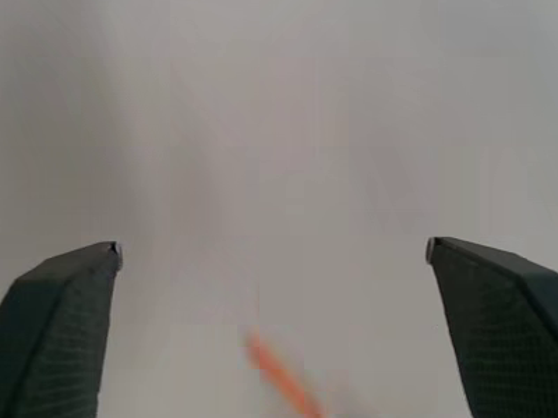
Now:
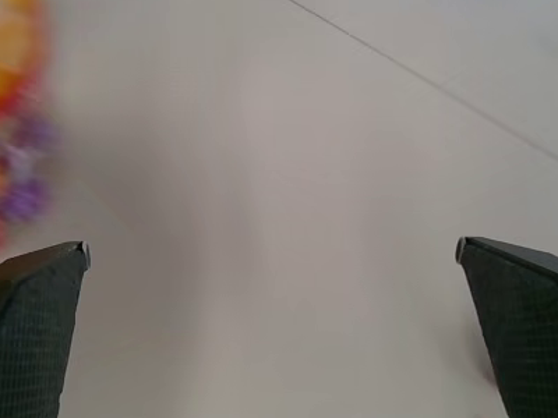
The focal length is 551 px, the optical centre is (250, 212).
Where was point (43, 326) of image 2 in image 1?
on the gripper
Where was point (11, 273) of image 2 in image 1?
on the gripper
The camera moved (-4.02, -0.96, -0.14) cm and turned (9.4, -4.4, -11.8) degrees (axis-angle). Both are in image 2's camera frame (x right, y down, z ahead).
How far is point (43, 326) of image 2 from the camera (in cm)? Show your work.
Same point in image 1: it moves with the camera, so can't triangulate
Estimated depth ≈ 8.1 cm
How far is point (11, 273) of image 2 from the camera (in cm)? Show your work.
Same point in image 1: it moves with the camera, so can't triangulate
Estimated depth ≈ 7.7 cm
